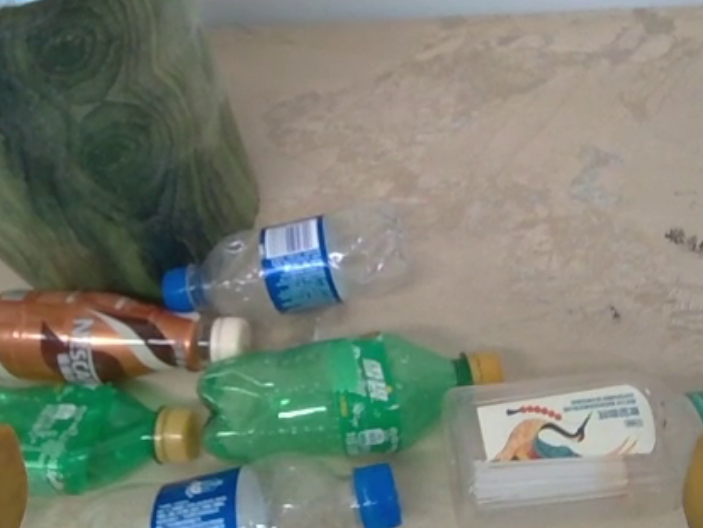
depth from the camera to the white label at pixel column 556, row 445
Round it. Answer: 29 cm.
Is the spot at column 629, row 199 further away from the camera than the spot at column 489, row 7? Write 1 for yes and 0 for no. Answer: 0
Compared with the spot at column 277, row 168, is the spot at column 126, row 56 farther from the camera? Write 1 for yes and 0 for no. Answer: 0
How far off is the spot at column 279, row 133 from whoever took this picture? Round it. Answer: 57 cm.
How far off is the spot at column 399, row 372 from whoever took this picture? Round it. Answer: 35 cm.
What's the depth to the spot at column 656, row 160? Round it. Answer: 46 cm.
